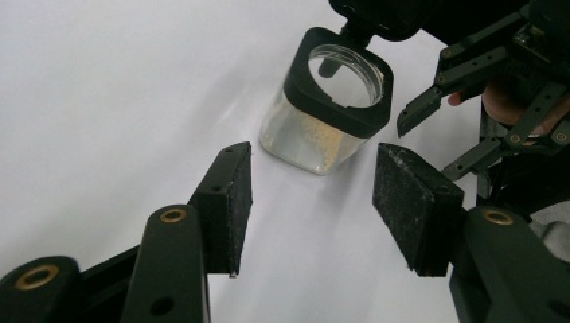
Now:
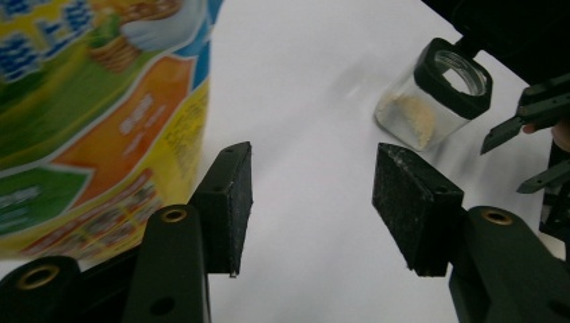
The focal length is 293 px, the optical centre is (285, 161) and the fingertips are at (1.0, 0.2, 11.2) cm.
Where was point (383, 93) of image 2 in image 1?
[268, 108]
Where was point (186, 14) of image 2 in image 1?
out of view
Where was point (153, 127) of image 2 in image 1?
out of view
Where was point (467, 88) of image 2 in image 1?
[365, 88]
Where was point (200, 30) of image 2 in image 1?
out of view
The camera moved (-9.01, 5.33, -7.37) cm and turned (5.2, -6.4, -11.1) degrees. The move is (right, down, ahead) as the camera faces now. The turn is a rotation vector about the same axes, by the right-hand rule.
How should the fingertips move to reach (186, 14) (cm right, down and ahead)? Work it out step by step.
Match in image 1: out of view, so can't triangulate
Depth ≈ 10.4 cm
Right of the camera = (x − centre x) × depth ÷ focal length = (186 − 285) × 10.4 ÷ 293 = -3.5 cm
Down from the camera = (y − centre y) × depth ÷ focal length = (14 − 161) × 10.4 ÷ 293 = -5.2 cm
Offset = (right, down, depth) − fingertips = (-3.5, -5.2, 10.4) − (1.0, 0.2, 11.2) = (-4.5, -5.4, -0.8) cm
Would closing now pinch that exact spot? no
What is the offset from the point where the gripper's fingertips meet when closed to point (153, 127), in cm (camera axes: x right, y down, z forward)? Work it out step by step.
Match in image 1: out of view, so can't triangulate
Depth ≈ 12.1 cm
Right of the camera = (x − centre x) × depth ÷ focal length = (153 − 285) × 12.1 ÷ 293 = -5.5 cm
Down from the camera = (y − centre y) × depth ÷ focal length = (127 − 161) × 12.1 ÷ 293 = -1.4 cm
Offset = (right, down, depth) − fingertips = (-5.5, -1.4, 12.1) − (1.0, 0.2, 11.2) = (-6.5, -1.6, 0.9) cm
Would closing now pinch that exact spot? no
